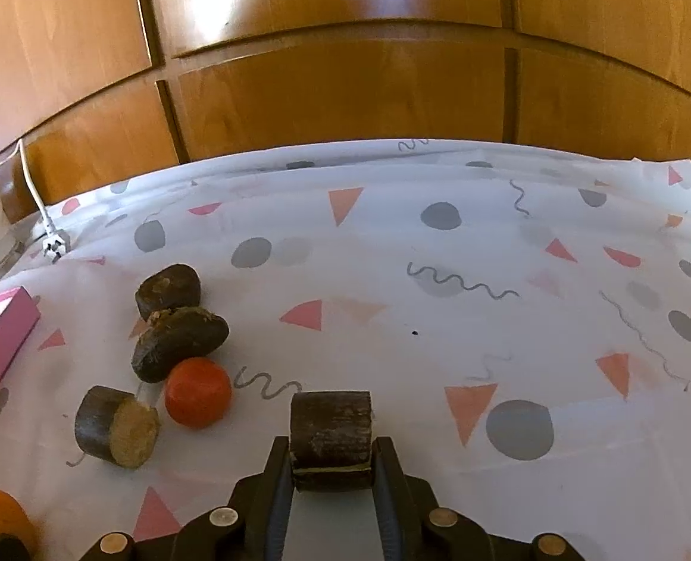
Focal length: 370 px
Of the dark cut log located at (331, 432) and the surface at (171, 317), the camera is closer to the dark cut log located at (331, 432).
